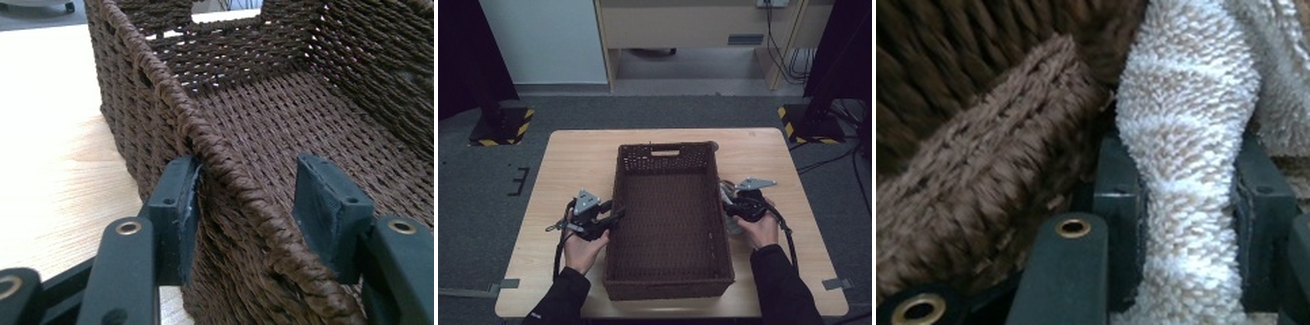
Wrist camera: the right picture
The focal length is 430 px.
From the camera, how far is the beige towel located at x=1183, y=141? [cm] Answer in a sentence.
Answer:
The beige towel located at x=1183, y=141 has a depth from the camera of 8.0 centimeters.
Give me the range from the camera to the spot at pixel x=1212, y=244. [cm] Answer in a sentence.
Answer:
From the viewpoint of this photo, the spot at pixel x=1212, y=244 is 7.7 centimeters away.
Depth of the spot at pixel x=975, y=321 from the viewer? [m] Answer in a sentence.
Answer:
In camera coordinates, the spot at pixel x=975, y=321 has a depth of 0.065 meters.
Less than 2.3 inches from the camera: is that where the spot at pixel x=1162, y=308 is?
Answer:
No
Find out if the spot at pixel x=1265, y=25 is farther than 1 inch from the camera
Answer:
Yes
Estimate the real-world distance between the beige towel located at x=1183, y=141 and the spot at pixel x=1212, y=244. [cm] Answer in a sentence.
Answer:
Measured point to point, the beige towel located at x=1183, y=141 and the spot at pixel x=1212, y=244 are 1.9 centimeters apart.
